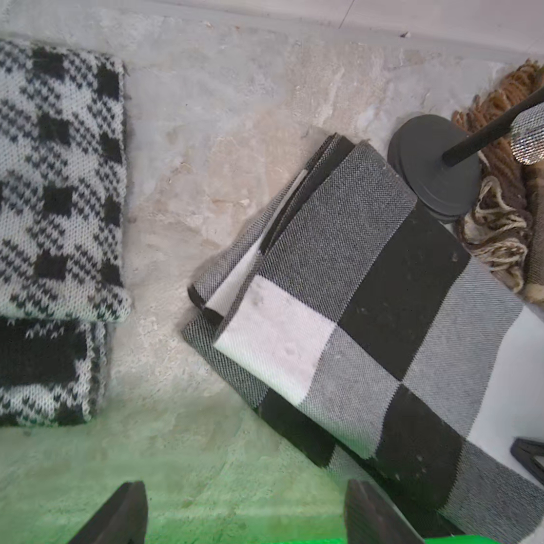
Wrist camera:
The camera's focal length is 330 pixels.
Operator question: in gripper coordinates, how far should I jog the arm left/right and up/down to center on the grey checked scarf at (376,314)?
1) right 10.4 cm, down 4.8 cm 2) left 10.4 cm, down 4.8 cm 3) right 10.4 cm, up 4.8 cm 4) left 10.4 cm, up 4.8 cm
1)
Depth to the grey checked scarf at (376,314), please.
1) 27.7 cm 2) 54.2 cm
1)
